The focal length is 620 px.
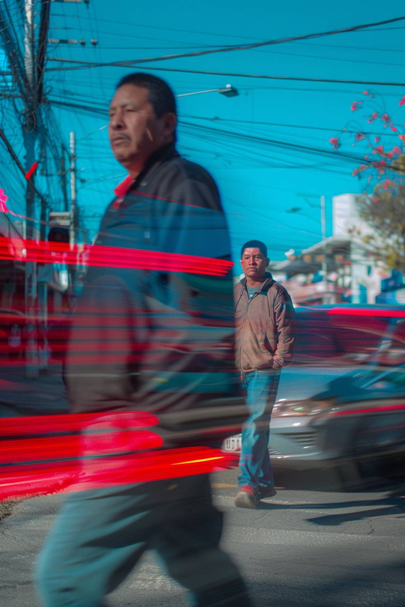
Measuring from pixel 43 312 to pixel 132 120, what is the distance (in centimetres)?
837

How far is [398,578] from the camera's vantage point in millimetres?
2811

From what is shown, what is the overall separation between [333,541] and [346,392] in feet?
4.03

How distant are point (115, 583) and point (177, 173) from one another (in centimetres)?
104

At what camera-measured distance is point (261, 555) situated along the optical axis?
10.1ft

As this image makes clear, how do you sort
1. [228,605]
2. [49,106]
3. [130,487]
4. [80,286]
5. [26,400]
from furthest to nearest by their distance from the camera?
[49,106] → [26,400] → [228,605] → [80,286] → [130,487]

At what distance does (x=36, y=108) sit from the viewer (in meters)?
8.05

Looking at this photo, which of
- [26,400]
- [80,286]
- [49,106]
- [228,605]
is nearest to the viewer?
[80,286]

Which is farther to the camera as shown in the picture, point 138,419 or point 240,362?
point 240,362

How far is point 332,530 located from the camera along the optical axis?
3.49 m

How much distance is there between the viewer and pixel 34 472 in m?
2.44

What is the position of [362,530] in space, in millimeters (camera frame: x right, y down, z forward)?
(901, 1280, 3482)

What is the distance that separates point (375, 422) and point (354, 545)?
131 cm

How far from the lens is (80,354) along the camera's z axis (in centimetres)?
153

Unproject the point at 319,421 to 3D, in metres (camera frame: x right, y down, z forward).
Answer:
(0.79, 0.80, 4.19)

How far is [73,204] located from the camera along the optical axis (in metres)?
10.1

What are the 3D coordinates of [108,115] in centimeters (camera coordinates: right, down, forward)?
(-28, -56, 183)

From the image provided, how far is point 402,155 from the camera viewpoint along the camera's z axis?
7.06 m

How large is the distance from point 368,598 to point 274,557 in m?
0.58

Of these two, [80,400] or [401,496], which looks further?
[401,496]

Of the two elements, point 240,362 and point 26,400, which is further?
point 26,400

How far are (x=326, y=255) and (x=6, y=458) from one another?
311 centimetres

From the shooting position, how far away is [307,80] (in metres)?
7.36
